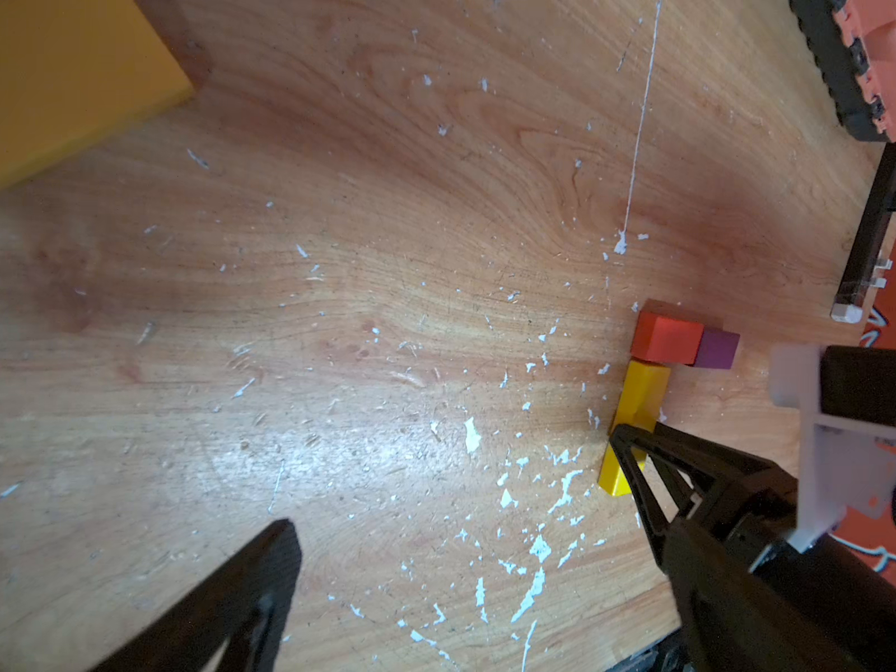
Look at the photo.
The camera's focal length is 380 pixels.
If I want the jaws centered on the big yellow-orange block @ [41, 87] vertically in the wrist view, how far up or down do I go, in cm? Up by 9.5 cm.
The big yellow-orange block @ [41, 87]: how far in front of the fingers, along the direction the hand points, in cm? ~4.3 cm.
